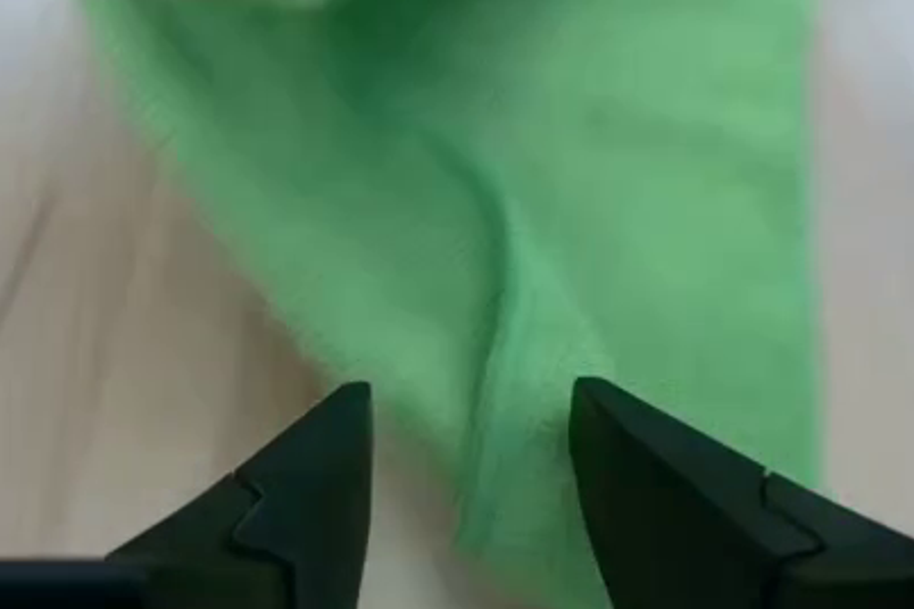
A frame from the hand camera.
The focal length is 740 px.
fingertips to the green cloth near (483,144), full move in tool frame pls right 0.9 cm; up 2.5 cm; forward 7.9 cm
